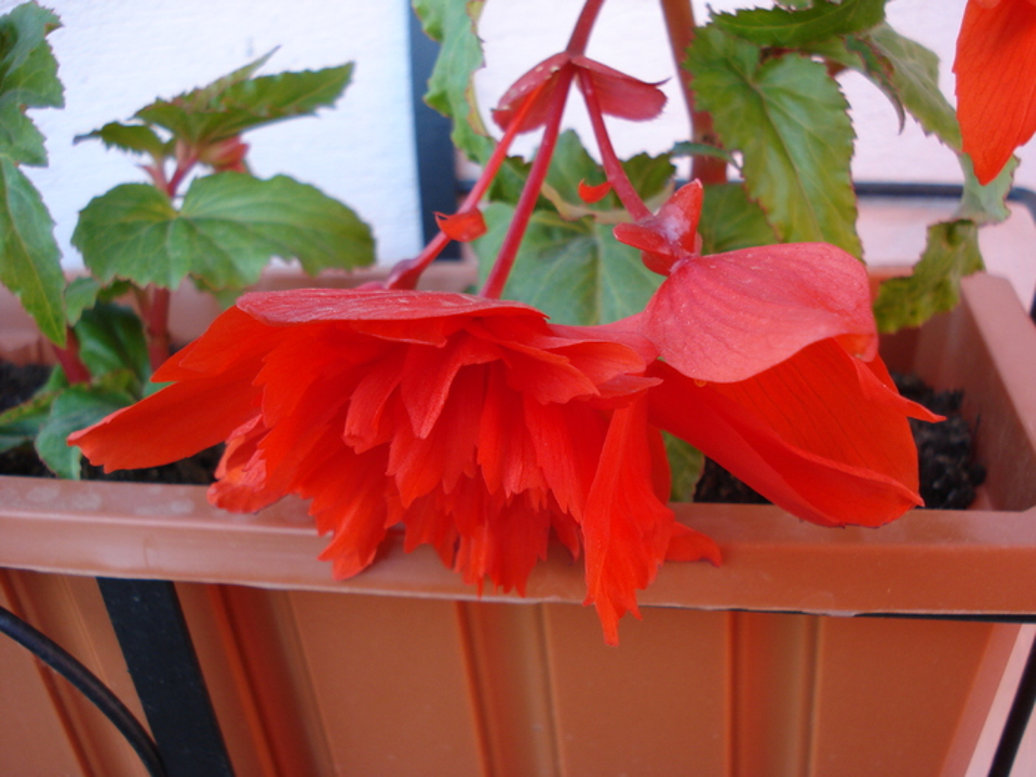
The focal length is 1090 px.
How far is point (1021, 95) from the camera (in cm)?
12.0
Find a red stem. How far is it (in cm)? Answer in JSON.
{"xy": [530, 190], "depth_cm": 15.7}
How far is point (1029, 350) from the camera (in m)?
0.217
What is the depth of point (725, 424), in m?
0.132
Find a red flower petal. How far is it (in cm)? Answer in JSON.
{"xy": [804, 435], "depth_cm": 13.5}
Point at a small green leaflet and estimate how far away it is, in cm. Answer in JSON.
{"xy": [218, 233], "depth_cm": 21.4}
